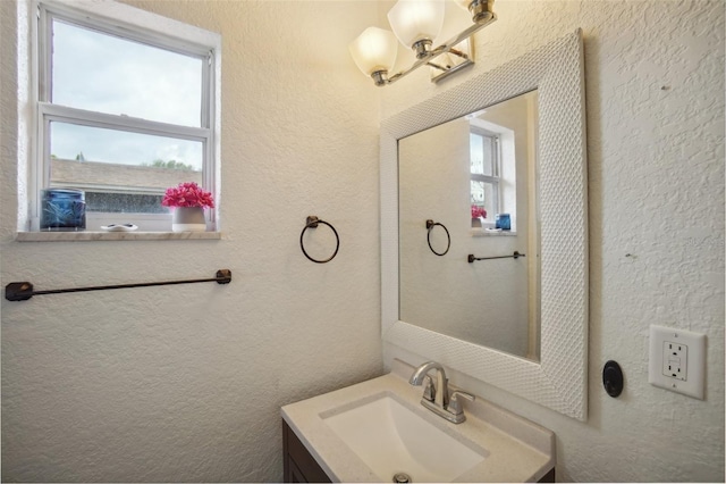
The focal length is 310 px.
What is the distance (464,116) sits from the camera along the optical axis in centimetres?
103

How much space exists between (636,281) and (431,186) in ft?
2.26

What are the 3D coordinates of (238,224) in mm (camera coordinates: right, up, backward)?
(-430, 61, -1082)

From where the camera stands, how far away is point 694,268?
605 mm

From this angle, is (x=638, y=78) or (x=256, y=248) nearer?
(x=638, y=78)

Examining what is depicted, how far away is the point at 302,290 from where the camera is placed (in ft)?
3.94

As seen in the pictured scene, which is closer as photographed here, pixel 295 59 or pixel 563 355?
pixel 563 355

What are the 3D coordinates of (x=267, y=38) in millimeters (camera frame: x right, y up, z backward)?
(-348, 740, -1136)

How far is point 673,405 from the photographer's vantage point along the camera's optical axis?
24.9 inches

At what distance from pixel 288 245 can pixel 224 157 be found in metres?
0.37

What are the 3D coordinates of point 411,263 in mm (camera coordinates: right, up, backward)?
(196, -86, -1273)

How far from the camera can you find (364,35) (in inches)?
44.5

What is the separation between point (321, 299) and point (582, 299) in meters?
0.85

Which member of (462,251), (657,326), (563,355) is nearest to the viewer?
(657,326)

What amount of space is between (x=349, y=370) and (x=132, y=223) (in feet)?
3.22

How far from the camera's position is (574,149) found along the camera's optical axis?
0.75m

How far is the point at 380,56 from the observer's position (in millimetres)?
1127

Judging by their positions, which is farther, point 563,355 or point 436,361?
point 436,361

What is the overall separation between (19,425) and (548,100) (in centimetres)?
160

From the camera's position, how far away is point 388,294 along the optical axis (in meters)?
1.33

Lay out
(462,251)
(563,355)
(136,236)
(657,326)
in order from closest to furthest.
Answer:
1. (657,326)
2. (563,355)
3. (136,236)
4. (462,251)

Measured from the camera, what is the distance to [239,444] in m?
1.09

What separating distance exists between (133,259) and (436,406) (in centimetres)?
105
